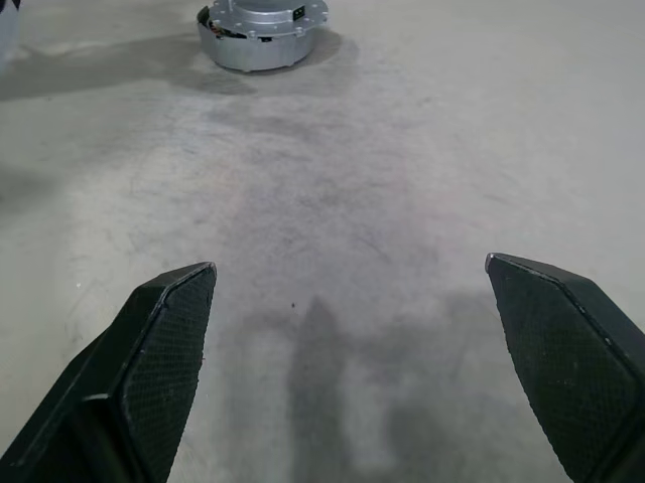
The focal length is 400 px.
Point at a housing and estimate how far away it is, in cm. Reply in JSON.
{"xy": [264, 30], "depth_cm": 28.1}
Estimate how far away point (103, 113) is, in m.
0.263
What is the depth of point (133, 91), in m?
0.280
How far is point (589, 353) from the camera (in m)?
0.065
